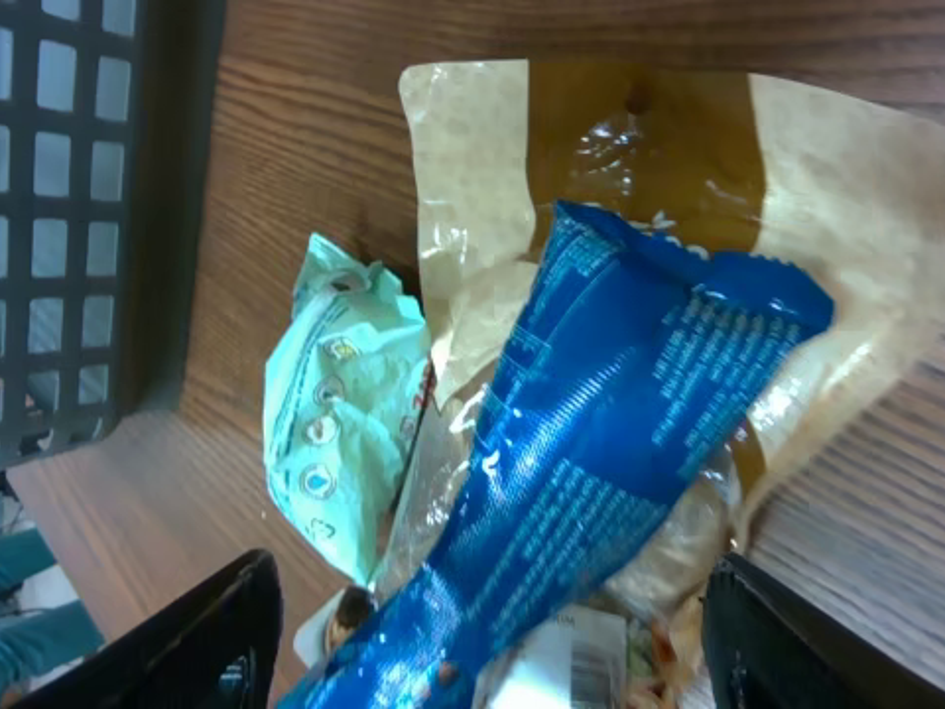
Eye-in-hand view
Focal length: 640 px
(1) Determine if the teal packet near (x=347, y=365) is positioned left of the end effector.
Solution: yes
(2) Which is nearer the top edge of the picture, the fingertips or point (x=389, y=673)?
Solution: the fingertips
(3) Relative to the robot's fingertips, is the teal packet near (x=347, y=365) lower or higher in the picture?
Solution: higher
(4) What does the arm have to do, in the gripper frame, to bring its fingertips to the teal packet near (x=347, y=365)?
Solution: left by 4.9 cm, down by 2.5 cm, forward by 12.6 cm
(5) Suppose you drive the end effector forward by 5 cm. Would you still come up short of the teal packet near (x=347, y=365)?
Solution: yes
